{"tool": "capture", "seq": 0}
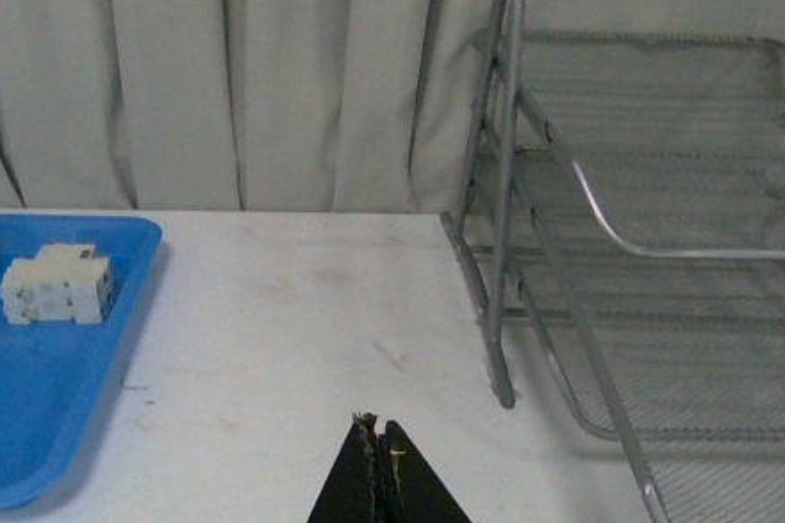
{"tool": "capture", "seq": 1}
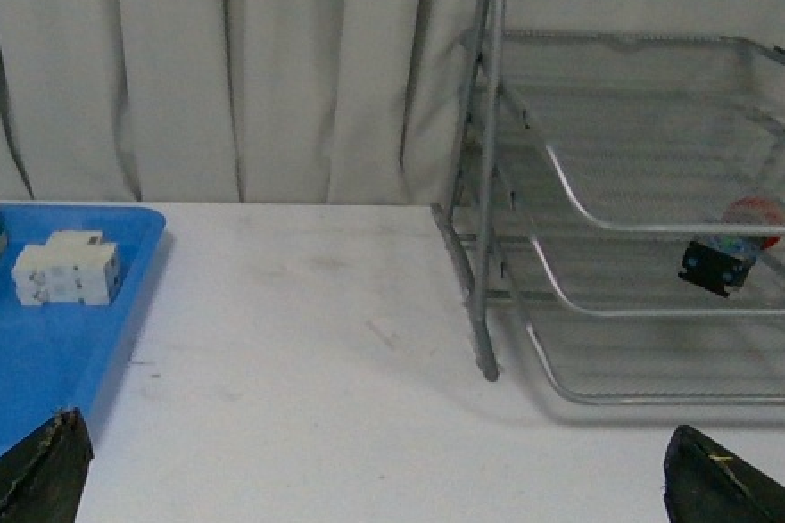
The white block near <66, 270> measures 0.08 m across.
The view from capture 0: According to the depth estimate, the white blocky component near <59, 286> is 0.55 m from the camera.
